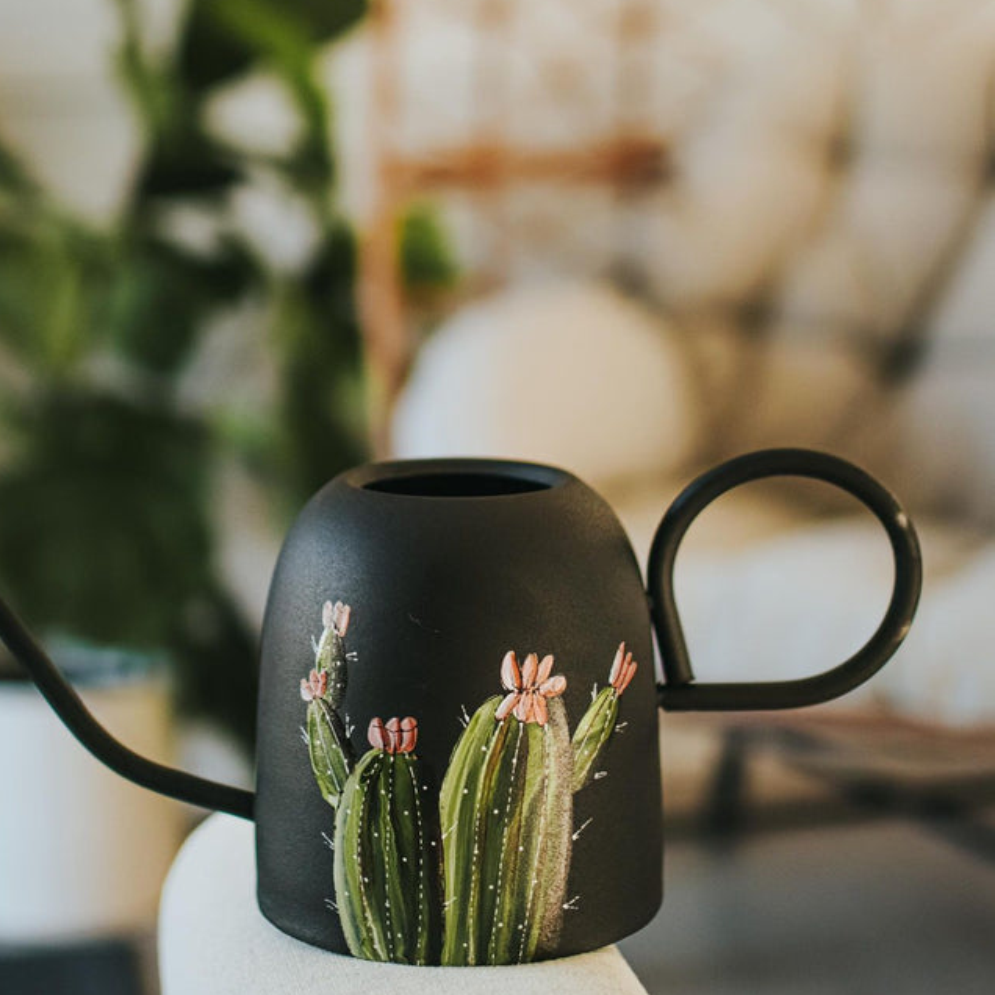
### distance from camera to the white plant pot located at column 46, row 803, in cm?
The depth is 241.4 cm.

